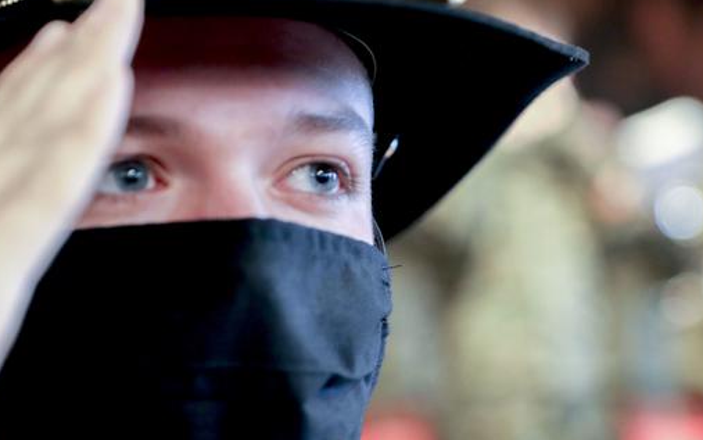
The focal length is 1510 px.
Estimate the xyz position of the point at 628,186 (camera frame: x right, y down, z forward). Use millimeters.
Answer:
(945, -113, 5090)

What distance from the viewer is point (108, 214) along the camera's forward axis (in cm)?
108

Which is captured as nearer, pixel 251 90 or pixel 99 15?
pixel 99 15

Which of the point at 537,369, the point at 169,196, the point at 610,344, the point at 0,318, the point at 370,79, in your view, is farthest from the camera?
the point at 610,344

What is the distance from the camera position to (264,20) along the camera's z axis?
1.15 meters

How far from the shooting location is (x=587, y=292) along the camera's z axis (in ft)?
15.4

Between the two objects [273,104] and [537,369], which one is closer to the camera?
[273,104]

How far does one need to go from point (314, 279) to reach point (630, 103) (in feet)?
17.0

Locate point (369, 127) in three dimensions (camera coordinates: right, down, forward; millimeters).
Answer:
(15, -76, 1228)

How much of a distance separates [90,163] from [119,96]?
44mm

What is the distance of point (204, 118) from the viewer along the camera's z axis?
1.09 metres

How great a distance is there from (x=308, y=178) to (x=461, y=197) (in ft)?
10.9

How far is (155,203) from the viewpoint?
1084mm

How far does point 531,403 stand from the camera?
4481 mm

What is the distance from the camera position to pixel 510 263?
4518mm

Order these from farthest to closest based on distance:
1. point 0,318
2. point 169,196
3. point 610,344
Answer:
point 610,344, point 169,196, point 0,318

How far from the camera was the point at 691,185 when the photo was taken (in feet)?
16.5

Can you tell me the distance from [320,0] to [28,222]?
39 centimetres

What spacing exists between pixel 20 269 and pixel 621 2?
5.71 meters

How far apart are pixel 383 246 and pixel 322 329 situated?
25 centimetres

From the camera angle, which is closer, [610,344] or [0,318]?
[0,318]

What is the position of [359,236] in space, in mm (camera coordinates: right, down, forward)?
(7, 13, 1196)

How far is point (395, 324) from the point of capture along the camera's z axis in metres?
4.57
